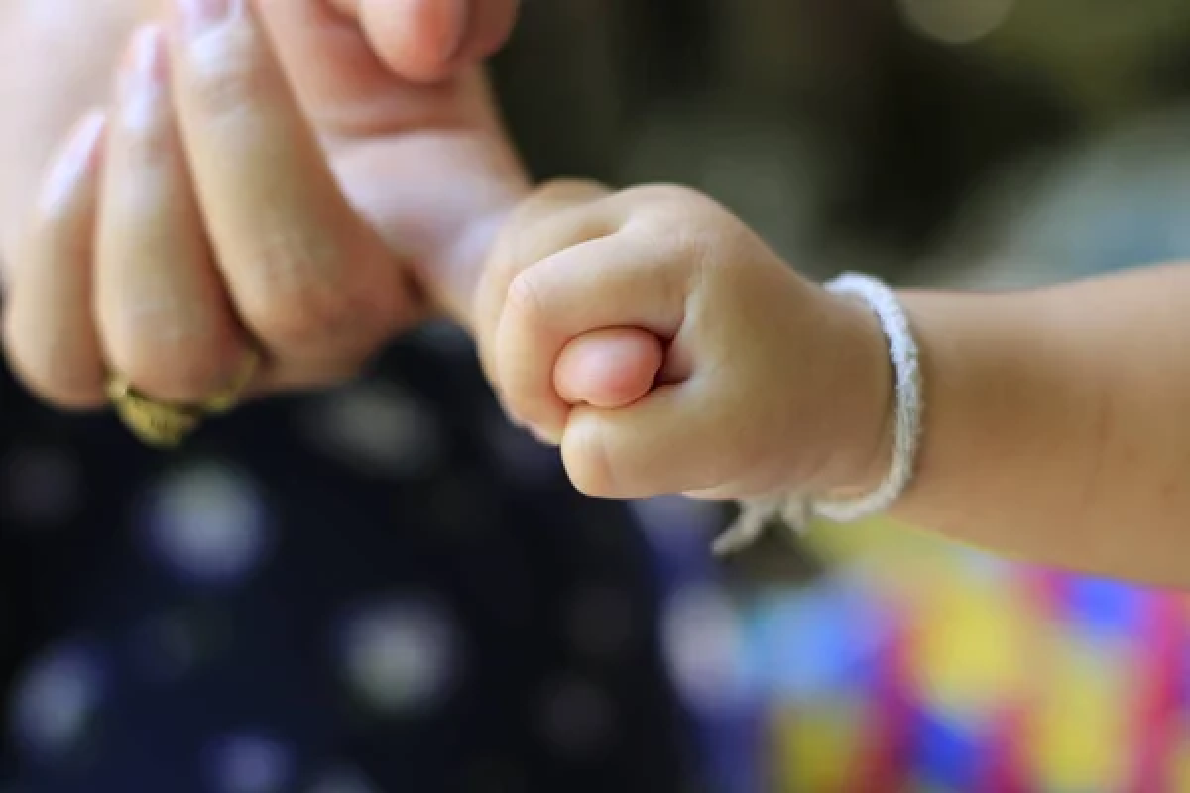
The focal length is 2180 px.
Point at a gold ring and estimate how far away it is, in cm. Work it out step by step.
Pixel: (173, 415)
Endpoints: (121, 419), (250, 381)
Size in pixels = √((250 - 121)² + (419 - 381)²) = 134 px
True size ≈ 1.9 cm
Distance = focal length × true size / size in pixels = 2180 × 1.9 / 134 = 30.9 cm
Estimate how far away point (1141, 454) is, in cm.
25.5
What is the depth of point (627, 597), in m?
0.380
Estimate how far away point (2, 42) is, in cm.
34.8
